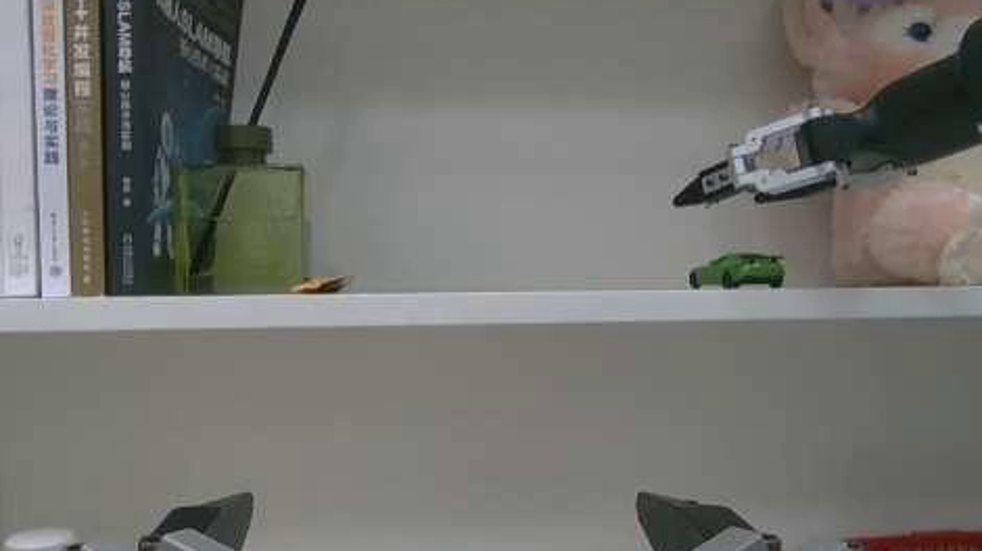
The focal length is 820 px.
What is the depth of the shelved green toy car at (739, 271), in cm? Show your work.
Real size ≈ 6.8 cm
Opposite edges: (690, 271), (784, 271)
Size in the image = 784 − 690 = 94 px
Distance = focal length × real size / size in the image = 820 × 6.8 / 94 = 59.3 cm
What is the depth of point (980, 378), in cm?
76.0
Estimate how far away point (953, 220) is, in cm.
54.5
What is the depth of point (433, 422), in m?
0.710
